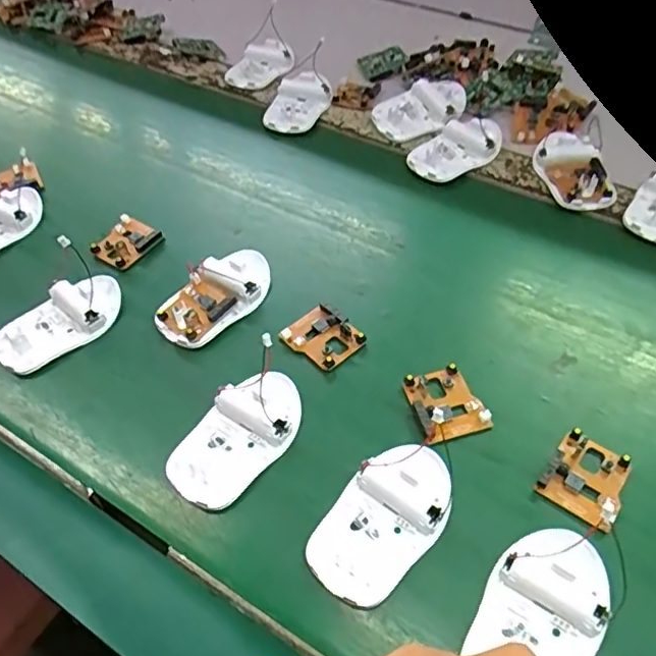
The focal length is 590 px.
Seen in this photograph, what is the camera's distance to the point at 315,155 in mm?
589

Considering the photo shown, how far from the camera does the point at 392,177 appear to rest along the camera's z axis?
0.547m

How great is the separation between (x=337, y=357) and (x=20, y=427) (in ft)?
0.740

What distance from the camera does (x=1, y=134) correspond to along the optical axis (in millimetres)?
670

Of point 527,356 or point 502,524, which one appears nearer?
point 502,524

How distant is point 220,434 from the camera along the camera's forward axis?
1.262ft

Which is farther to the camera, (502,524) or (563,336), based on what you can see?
(563,336)

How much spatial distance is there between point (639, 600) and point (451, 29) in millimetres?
665

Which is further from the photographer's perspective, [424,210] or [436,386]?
[424,210]

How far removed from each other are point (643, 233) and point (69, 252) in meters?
0.493

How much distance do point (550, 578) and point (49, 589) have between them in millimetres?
275

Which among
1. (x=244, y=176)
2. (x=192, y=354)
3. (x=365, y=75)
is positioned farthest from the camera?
(x=365, y=75)

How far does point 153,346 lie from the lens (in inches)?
17.58

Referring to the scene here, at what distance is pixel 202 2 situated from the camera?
855 millimetres

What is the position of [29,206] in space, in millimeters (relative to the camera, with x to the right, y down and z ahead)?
(-268, -109, 534)

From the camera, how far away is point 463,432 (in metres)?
0.379

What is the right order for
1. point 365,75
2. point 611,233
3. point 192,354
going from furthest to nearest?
point 365,75 → point 611,233 → point 192,354

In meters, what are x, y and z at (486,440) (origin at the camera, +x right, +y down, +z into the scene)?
(0.101, 0.072, 0.377)

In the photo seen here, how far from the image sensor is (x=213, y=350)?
1.440ft

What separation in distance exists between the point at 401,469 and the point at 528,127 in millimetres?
387

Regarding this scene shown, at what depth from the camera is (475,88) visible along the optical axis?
61.1cm

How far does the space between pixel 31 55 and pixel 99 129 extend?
0.234 m

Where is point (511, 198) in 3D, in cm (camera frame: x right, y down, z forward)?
(16.2, -11.4, 52.3)
